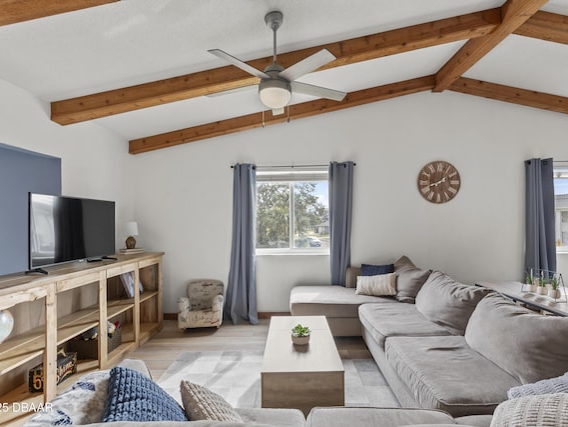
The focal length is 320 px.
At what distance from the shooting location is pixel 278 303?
177 inches

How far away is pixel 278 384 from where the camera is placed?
2.06 m

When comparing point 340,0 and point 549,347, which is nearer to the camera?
point 549,347

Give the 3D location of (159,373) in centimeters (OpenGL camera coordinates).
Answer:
(-112, -144, -294)

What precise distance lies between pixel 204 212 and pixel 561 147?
5.00 m

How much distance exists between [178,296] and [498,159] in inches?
190

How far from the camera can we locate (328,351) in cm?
237

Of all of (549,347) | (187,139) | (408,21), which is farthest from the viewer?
(187,139)

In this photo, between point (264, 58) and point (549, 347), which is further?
point (264, 58)

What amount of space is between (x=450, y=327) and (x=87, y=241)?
11.0 feet

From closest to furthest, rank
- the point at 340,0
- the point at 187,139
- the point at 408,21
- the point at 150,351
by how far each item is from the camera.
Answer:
the point at 340,0 < the point at 408,21 < the point at 150,351 < the point at 187,139

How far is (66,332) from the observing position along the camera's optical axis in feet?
8.51

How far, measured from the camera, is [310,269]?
450 cm

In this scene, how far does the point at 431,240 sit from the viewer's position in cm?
443

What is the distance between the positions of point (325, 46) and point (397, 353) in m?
2.58

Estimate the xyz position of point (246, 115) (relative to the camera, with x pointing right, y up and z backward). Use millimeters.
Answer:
(-501, 1301, -4310)

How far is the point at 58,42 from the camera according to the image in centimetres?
224

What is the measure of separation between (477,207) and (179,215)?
4152mm

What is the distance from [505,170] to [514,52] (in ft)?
5.26

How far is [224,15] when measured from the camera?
2227 mm

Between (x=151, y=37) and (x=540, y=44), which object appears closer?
(x=151, y=37)

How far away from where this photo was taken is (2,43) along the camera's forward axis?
216 centimetres

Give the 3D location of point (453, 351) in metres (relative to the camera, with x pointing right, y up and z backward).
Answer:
(1.17, -0.95, -2.20)
